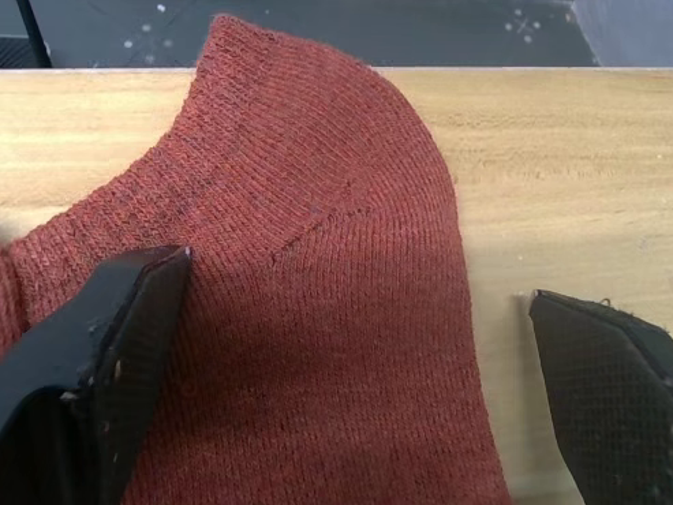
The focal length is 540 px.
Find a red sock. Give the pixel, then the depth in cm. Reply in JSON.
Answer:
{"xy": [329, 325], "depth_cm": 10.4}

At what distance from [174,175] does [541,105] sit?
94 millimetres

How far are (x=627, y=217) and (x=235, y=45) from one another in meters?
0.103

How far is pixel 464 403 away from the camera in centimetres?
10.6

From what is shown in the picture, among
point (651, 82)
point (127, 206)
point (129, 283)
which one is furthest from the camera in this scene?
point (651, 82)

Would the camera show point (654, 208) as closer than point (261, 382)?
No

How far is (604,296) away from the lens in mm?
124

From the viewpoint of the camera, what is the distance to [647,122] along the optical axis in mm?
144

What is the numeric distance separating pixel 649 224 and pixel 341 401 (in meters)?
0.090

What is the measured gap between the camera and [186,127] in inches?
4.44

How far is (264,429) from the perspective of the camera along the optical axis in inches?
3.84

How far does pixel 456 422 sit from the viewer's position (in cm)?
10.4

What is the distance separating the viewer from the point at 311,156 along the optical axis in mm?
118

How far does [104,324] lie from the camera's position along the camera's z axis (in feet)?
0.225

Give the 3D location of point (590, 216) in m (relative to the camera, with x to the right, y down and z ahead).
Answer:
(0.062, -0.009, 0.131)

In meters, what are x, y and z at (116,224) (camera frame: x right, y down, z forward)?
(-0.043, -0.005, 0.104)

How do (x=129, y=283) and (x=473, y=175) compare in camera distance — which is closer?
(x=129, y=283)

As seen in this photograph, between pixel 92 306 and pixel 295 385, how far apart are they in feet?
0.139
